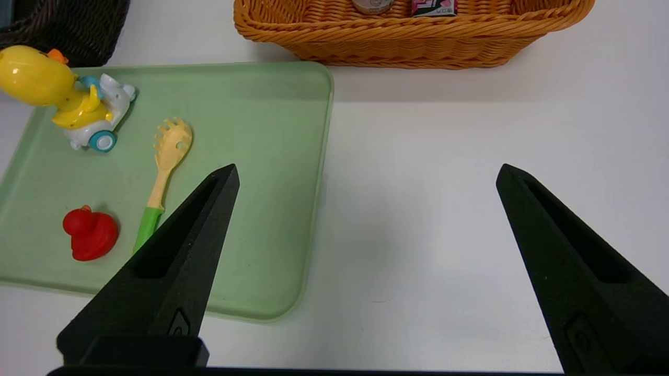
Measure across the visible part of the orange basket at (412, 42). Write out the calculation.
Physical size ≈ 25.6 cm
Opposite edges: (240, 34), (545, 34)
Size in the image = 545 − 240 = 305 px
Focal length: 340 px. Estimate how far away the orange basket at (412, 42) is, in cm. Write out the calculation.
Distance from the camera = focal length × physical size ÷ size in the image = 340 × 25.6 ÷ 305 = 28.5 cm
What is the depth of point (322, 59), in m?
0.374
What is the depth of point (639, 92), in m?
0.320
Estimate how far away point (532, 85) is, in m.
0.341
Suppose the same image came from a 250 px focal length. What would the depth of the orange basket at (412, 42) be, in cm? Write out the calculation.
Distance from the camera = focal length × physical size ÷ size in the image = 250 × 25.6 ÷ 305 = 21.0 cm
